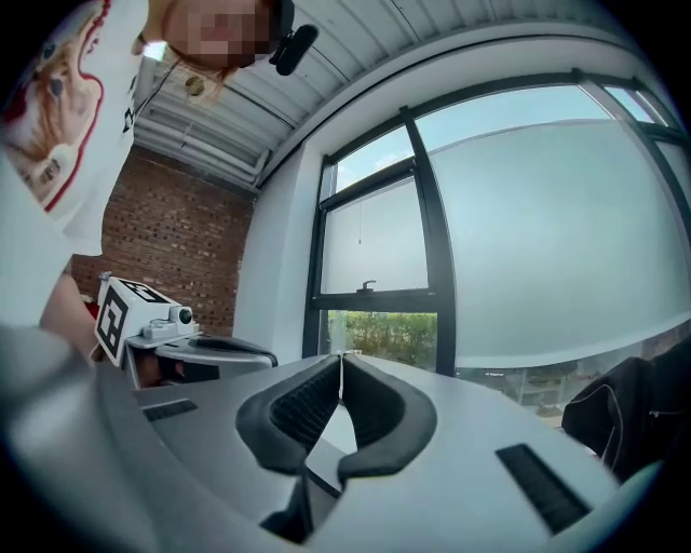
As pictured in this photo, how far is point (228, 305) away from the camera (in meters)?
1.718

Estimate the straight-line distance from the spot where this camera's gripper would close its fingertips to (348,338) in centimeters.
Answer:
105.2

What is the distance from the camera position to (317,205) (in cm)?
144.3

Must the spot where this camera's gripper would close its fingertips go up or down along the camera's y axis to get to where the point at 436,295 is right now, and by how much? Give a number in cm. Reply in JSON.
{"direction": "down", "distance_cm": 5.4}

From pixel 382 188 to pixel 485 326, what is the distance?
1.030 m

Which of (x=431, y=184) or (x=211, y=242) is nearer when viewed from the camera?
(x=431, y=184)

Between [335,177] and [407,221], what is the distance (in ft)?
3.273

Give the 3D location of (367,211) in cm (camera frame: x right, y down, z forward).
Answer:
(17.3, -43.7, 112.4)

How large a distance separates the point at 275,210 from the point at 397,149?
120.1 cm

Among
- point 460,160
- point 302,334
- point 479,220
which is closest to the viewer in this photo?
point 479,220

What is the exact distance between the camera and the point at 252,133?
4.907 feet

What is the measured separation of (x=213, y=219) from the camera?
1.657m

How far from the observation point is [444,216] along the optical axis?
2.401 ft

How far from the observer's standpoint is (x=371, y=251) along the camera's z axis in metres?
1.030

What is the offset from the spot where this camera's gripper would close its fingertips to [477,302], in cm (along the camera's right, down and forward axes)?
(60.8, 8.6, 49.8)

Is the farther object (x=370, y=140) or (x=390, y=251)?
(x=370, y=140)

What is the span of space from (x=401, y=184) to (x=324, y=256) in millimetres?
786

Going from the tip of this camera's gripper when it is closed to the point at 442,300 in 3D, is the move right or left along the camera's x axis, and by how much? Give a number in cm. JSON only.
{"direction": "right", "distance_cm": 45.0}

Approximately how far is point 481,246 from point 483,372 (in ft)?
1.875

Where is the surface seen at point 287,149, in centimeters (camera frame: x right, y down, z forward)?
(-66.1, -145.4, 161.7)

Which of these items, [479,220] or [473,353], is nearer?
[473,353]

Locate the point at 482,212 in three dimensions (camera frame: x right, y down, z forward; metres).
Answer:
(0.698, -0.302, 0.650)

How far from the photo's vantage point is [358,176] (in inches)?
50.31

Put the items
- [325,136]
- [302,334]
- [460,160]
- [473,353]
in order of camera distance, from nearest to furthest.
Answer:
1. [473,353]
2. [460,160]
3. [302,334]
4. [325,136]

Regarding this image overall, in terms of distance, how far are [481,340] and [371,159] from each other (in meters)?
1.475

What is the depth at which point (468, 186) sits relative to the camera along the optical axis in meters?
0.709

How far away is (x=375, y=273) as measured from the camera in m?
0.978
